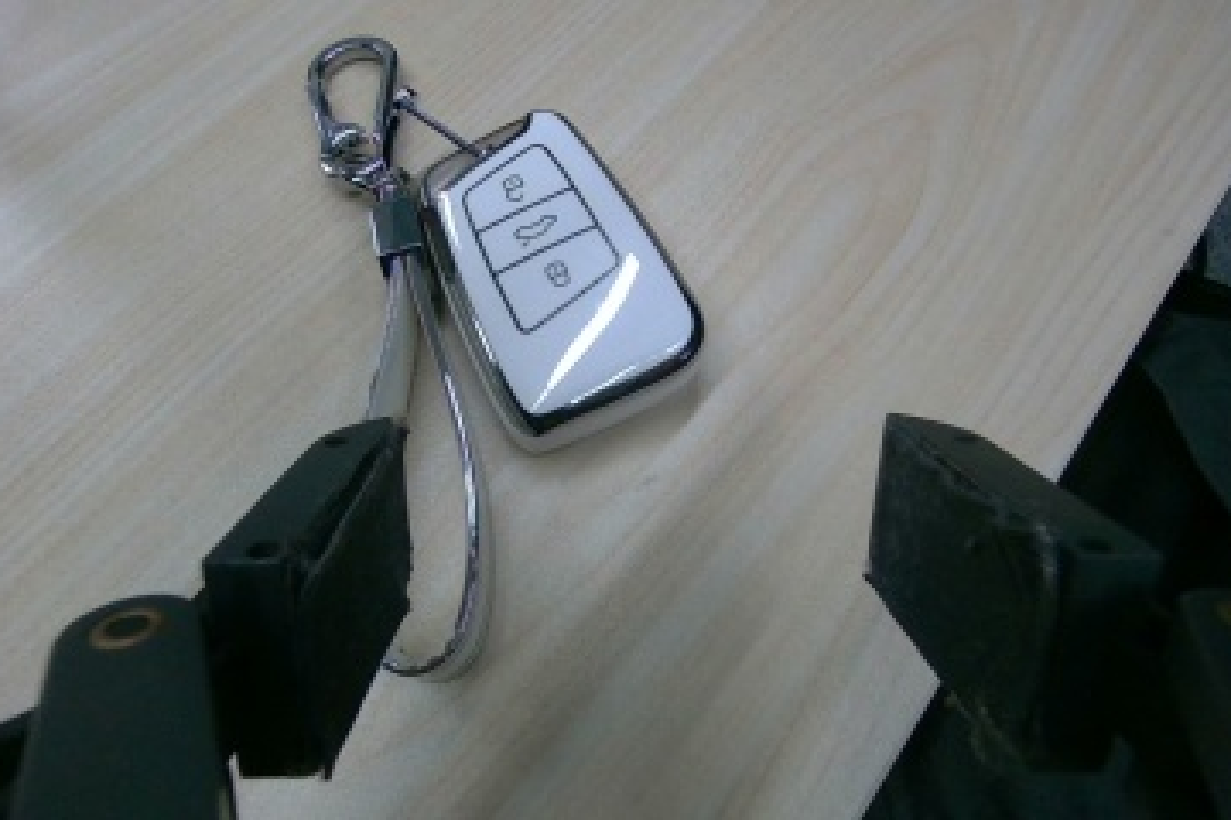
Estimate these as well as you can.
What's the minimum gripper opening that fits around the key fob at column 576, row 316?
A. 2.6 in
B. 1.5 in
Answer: B.
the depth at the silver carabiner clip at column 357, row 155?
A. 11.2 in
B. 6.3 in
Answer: B.
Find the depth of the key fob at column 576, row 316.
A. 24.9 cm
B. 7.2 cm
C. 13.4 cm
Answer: C.
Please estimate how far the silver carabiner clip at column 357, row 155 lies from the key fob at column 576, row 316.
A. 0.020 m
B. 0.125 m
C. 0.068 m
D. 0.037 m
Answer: C.
